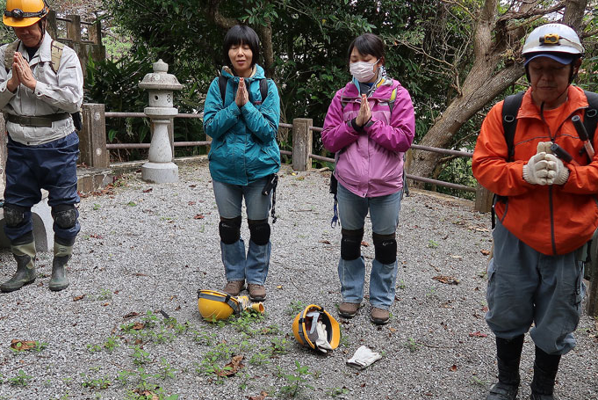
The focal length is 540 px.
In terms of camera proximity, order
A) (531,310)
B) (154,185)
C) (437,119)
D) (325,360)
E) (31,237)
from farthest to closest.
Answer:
(437,119), (154,185), (31,237), (325,360), (531,310)

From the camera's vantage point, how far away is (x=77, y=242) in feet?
16.9

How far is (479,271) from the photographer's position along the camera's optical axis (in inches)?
195

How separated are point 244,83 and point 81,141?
15.6ft

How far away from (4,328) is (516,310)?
9.88ft

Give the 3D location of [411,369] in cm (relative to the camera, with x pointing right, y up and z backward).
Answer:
(65, -98, -313)

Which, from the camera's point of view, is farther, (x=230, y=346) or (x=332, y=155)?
(x=332, y=155)

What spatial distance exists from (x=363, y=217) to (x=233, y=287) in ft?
3.53

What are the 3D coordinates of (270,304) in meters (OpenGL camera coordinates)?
(-0.21, -0.76, -3.91)

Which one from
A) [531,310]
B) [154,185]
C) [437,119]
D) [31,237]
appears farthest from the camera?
[437,119]

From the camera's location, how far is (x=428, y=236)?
19.9ft

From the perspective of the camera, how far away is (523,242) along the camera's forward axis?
2444mm

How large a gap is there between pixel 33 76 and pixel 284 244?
110 inches

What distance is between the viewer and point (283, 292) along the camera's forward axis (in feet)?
13.7

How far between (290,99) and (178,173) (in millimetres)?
3495

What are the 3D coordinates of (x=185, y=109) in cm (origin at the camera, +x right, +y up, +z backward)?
(-230, 184, -1104)

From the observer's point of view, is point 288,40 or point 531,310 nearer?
point 531,310

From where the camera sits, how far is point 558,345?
8.10 feet

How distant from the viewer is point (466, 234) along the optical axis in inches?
242

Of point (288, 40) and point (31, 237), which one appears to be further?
point (288, 40)

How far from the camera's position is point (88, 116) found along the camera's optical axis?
732cm

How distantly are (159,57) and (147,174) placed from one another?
4.72m

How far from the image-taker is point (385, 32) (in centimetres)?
991
